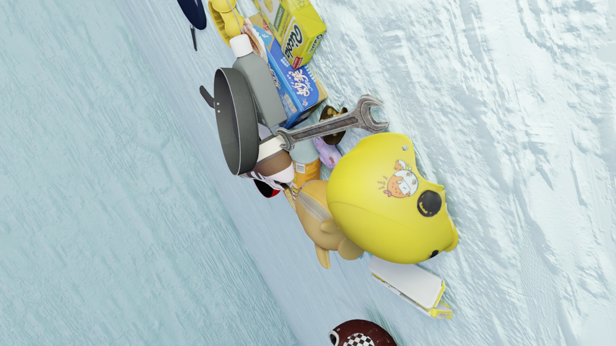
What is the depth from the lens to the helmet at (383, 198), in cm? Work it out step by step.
Edges: (368, 136), (448, 251)
Physical size across the line of sight ≈ 23.3 cm
Apparent size = sqrt((448 - 368)^2 + (251 - 136)^2) = 140 px
Focal length ≈ 440 px
Depth = focal length * physical size / apparent size = 440 * 23.3 / 140 = 73.2 cm
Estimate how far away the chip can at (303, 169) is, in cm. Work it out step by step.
Edges: (294, 144), (297, 193)
Physical size across the line of sight ≈ 12.0 cm
Apparent size = sqrt((297 - 294)^2 + (193 - 144)^2) = 49 px
Depth = focal length * physical size / apparent size = 440 * 12.0 / 49 = 107.8 cm
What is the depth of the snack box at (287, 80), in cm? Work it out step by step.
Edges: (257, 13), (302, 122)
Physical size across the line of sight ≈ 23.8 cm
Apparent size = sqrt((302 - 257)^2 + (122 - 13)^2) = 118 px
Depth = focal length * physical size / apparent size = 440 * 23.8 / 118 = 88.7 cm
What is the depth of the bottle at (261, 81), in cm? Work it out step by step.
Edges: (236, 36), (278, 125)
Physical size across the line of sight ≈ 19.0 cm
Apparent size = sqrt((278 - 236)^2 + (125 - 36)^2) = 98 px
Depth = focal length * physical size / apparent size = 440 * 19.0 / 98 = 85.3 cm
